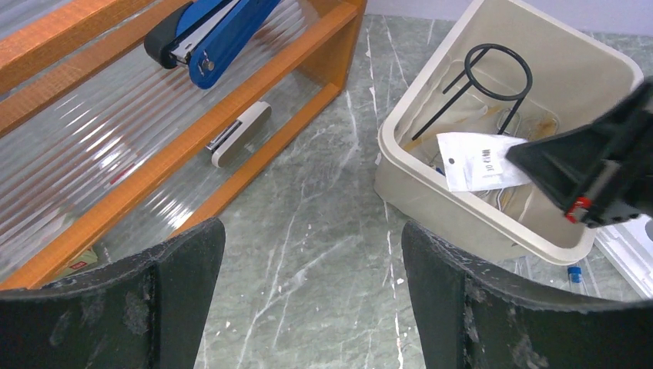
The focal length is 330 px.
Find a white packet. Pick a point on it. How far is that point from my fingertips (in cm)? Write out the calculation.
Where the fingertips would meet: pixel (311, 225), depth ≈ 14.9 cm
White packet: pixel (479, 171), depth ≈ 30.3 cm
Forward = object depth - fingertip depth = 30.3 - 14.9 = 15.4 cm
Right of the fingertips ≈ 14.7 cm
Down from the fingertips ≈ -3.2 cm
Total distance = √(forward² + right² + down²) = √(15.4² + 14.7² + (-3.2)²) = 21.5 cm
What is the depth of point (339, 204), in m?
0.433
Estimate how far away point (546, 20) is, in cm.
39.9
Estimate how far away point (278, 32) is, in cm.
33.9
